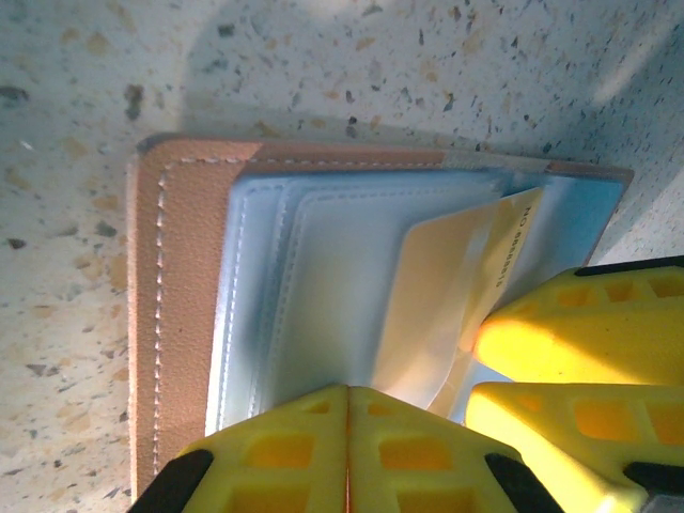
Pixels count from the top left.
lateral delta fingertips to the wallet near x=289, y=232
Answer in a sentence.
Lining my fingers up with the wallet near x=289, y=232 takes a sideways move of 1.0 cm to the left.
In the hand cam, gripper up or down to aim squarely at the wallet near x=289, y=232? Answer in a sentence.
Aiming the end effector at the wallet near x=289, y=232 requires, in the camera image, a move up.
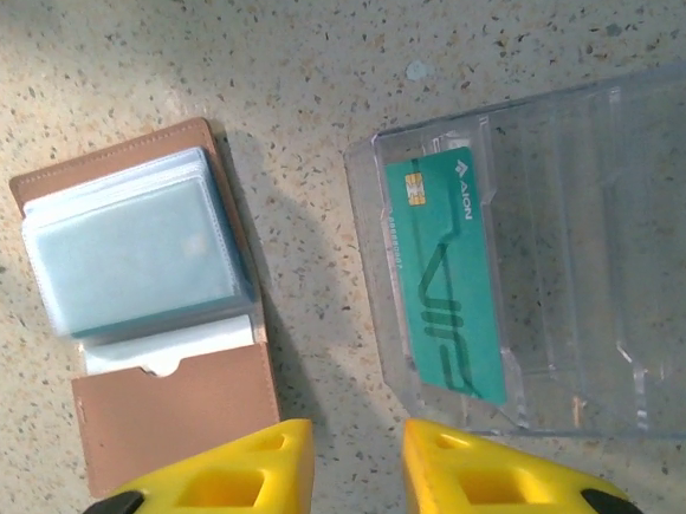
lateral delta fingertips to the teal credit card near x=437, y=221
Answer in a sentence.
Lining my fingers up with the teal credit card takes a sideways move of 2.7 cm to the right.
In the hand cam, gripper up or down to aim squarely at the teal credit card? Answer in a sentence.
Aiming the end effector at the teal credit card requires, in the camera image, a move up.
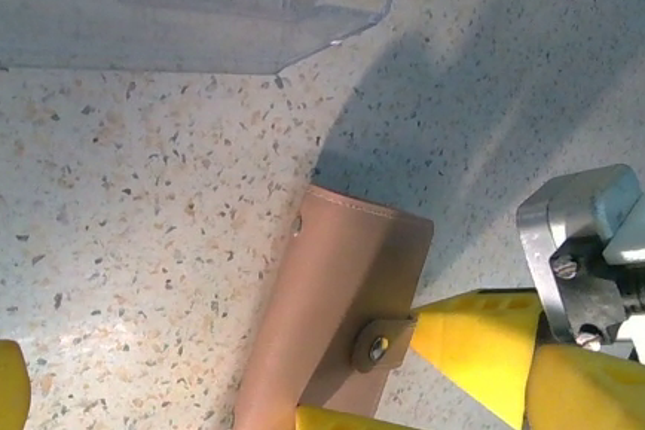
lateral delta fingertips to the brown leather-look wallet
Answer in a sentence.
Lining my fingers up with the brown leather-look wallet takes a sideways move of 2.2 cm to the right.
